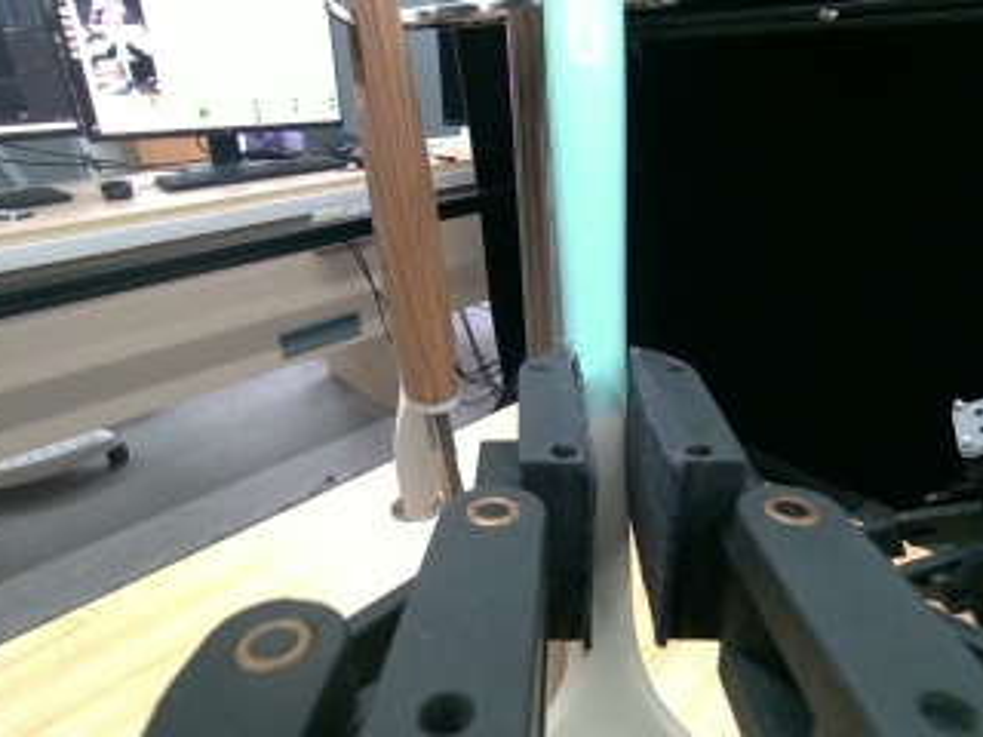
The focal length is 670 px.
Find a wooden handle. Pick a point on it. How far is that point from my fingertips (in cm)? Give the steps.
Where the fingertips would meet: at (589, 413), depth: about 11.4 cm
Wooden handle: at (397, 173), depth: about 17.7 cm
Ahead = object depth - fingertip depth = 17.7 - 11.4 = 6.3 cm
Right of the fingertips: about -4.5 cm
Down from the fingertips: about -6.0 cm
Total distance = sqrt(ahead^2 + right^2 + down^2) = sqrt(6.3^2 + (-4.5)^2 + (-6.0)^2) = 9.8 cm
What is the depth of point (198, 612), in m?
0.509
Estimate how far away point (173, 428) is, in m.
1.985
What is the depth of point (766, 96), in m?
1.002
